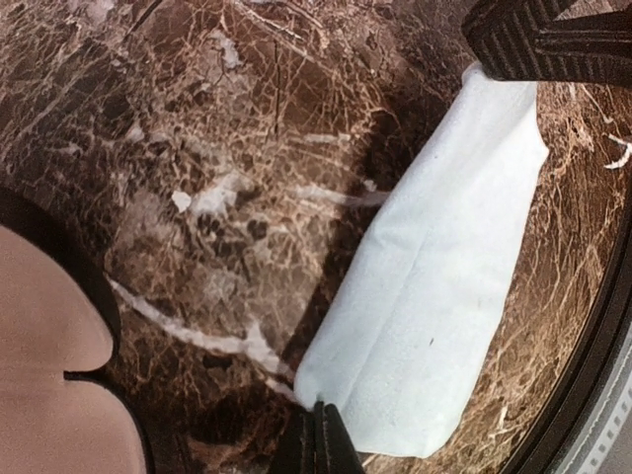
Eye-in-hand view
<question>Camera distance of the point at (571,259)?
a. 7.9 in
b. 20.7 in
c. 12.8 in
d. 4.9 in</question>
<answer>d</answer>
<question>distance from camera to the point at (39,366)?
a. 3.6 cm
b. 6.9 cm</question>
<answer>b</answer>
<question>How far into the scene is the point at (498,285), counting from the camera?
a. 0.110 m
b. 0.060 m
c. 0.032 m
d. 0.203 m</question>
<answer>a</answer>
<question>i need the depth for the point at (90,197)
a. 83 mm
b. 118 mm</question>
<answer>a</answer>
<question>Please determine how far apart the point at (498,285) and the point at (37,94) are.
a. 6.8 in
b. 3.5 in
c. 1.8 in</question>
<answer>a</answer>
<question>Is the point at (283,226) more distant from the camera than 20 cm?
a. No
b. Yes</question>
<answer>a</answer>
